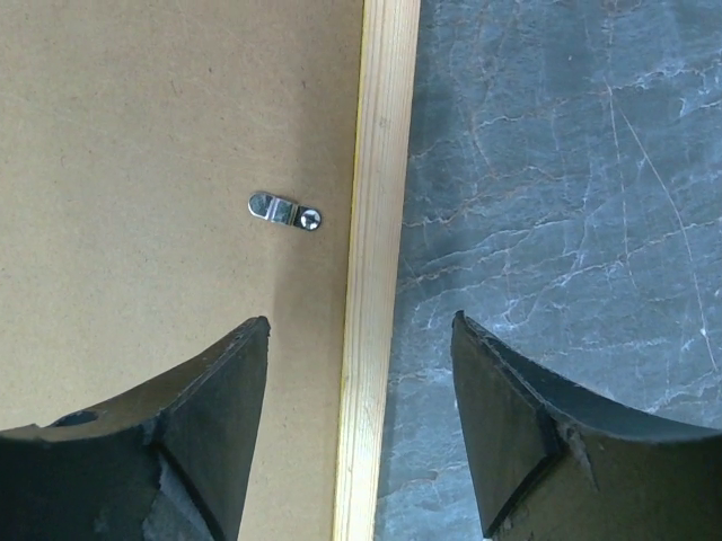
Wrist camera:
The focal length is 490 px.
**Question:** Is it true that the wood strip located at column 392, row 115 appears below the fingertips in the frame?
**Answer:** no

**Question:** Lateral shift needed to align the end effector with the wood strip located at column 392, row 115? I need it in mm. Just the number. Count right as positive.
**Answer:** 10

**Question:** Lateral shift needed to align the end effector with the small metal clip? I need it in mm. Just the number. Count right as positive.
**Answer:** -29

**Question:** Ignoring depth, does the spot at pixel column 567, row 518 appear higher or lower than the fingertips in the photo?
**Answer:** lower

